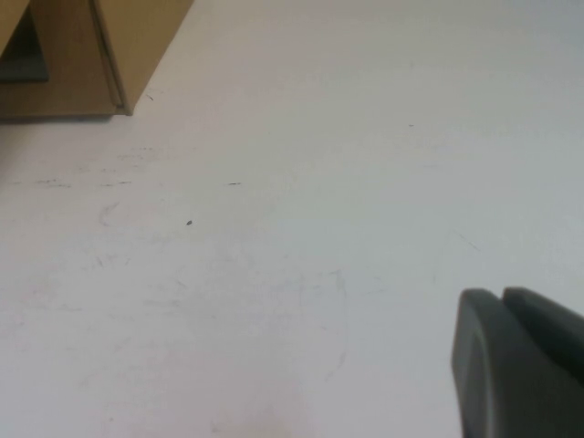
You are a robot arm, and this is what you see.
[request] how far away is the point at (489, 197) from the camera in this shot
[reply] Maybe 34.5 cm.
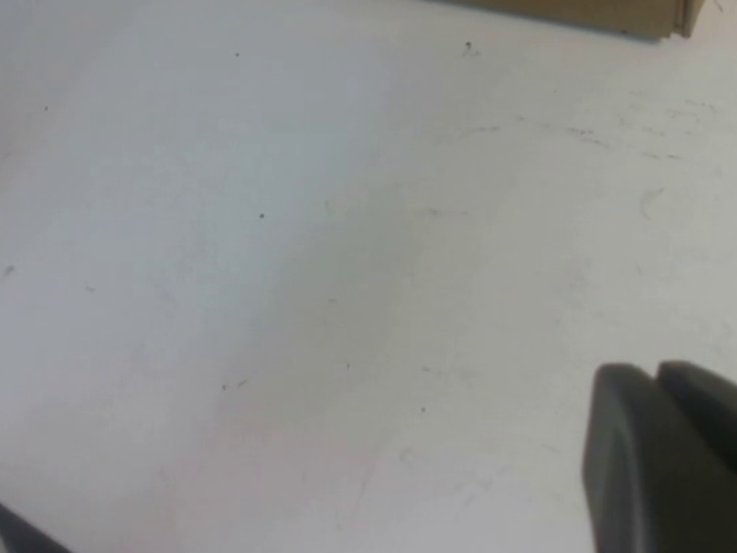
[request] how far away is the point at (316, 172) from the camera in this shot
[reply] Maybe 55.8 cm.
